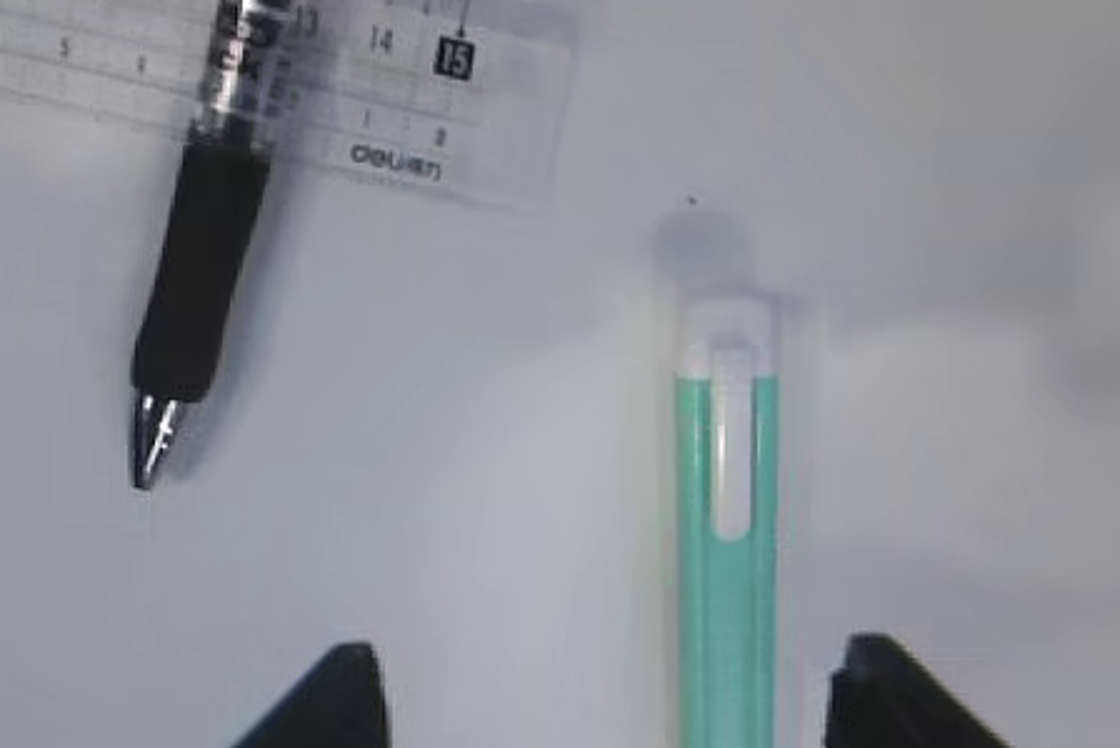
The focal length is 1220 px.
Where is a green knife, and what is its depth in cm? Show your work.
Location: (726, 664)
Edge pixels: (678, 650), (773, 650)
Size in pixels = 773 - 678 = 95 px
Actual size ≈ 1.5 cm
Distance = focal length × actual size / size in pixels = 1220 × 1.5 / 95 = 19.3 cm
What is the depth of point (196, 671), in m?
0.20
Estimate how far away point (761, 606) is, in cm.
19.4
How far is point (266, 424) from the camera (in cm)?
19.1
